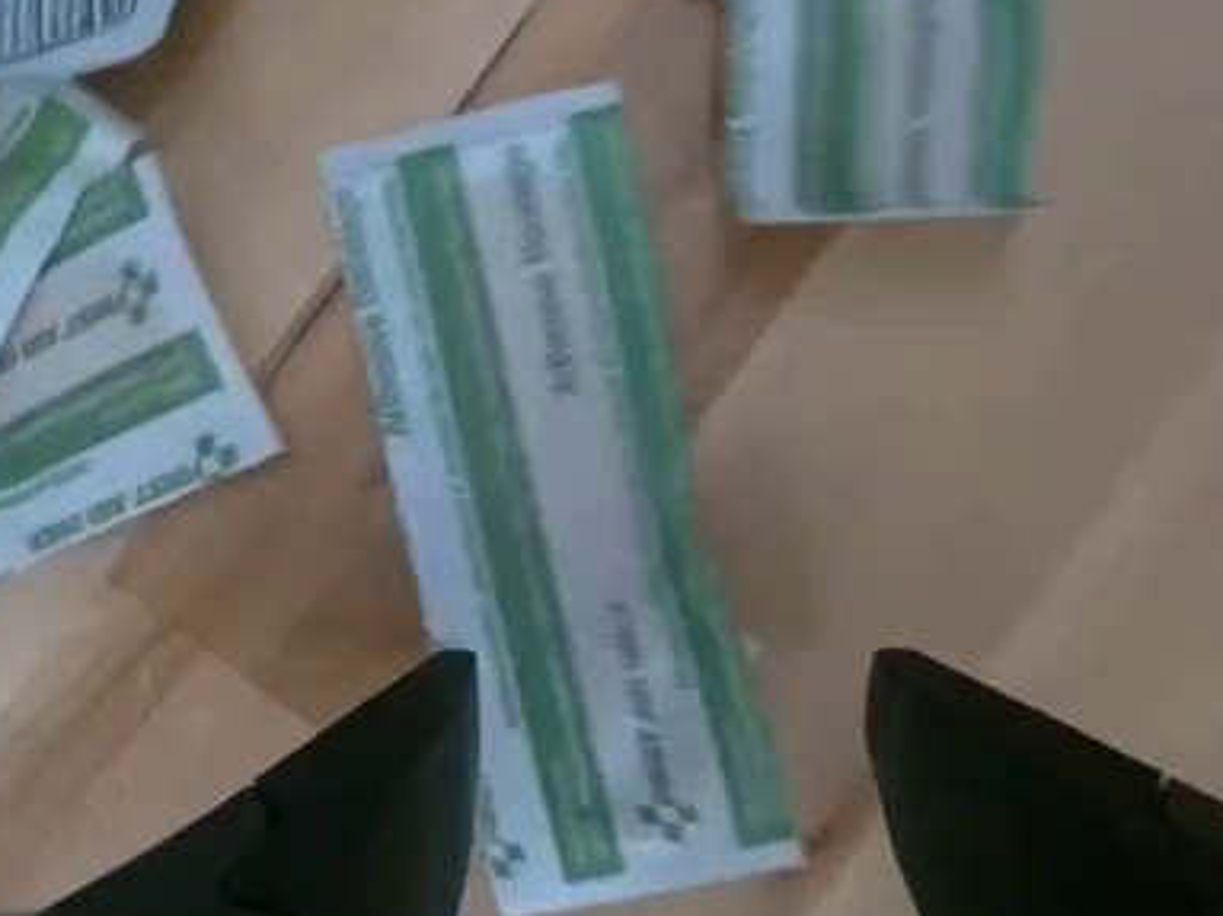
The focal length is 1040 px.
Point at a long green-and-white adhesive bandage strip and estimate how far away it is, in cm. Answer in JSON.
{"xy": [502, 282], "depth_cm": 12.0}
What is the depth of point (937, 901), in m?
0.089
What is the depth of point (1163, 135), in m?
0.123
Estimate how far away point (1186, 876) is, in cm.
6.0
